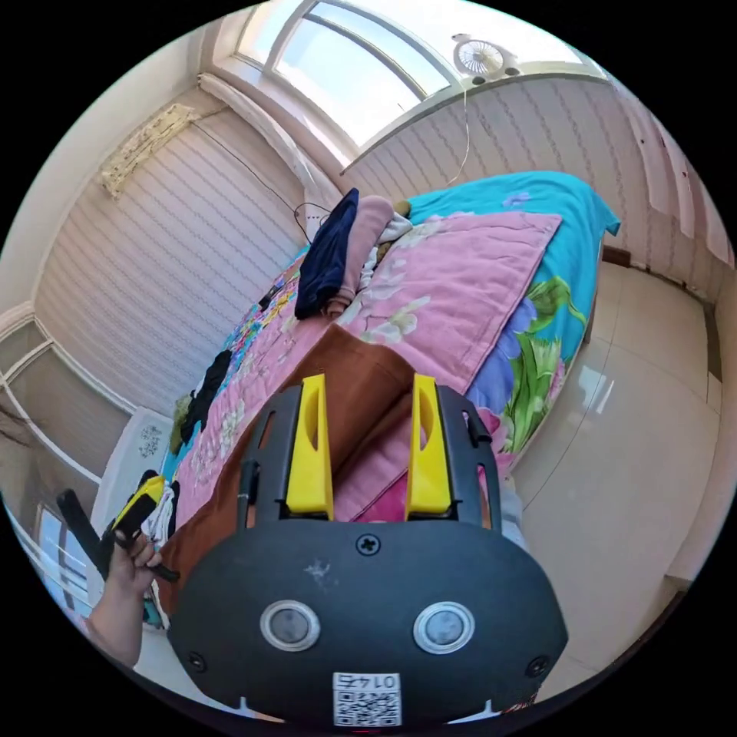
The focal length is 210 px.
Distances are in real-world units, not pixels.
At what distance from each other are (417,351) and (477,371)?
0.084m

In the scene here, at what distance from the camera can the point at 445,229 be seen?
0.413m

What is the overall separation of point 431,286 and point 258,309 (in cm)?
156.7

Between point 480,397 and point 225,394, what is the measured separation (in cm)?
95.0

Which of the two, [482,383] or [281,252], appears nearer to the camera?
[482,383]

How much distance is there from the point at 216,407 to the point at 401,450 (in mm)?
940

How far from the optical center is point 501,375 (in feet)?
0.681

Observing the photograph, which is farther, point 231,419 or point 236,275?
point 236,275

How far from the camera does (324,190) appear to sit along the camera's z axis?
148.6cm

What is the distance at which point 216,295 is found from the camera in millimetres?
1705

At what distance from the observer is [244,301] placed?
1.878 m

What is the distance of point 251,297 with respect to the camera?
189.9cm

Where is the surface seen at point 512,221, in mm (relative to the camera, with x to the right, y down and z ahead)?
(259, -282, 278)

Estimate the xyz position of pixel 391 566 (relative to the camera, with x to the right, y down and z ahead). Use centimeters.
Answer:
(0.5, 4.5, 3.9)

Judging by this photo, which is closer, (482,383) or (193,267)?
(482,383)

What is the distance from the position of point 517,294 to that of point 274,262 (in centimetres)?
225.7

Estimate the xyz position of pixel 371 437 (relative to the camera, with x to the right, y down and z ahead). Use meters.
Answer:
(0.001, 0.072, 0.247)

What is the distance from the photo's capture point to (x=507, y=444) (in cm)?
19.6

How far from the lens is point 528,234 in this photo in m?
0.237

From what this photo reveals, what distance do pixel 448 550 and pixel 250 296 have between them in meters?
2.377

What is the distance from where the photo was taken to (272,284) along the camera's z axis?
1746 mm

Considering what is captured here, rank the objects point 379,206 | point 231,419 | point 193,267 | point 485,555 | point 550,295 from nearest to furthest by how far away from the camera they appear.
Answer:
point 485,555 < point 550,295 < point 379,206 < point 231,419 < point 193,267

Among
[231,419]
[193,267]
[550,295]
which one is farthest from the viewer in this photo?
[193,267]
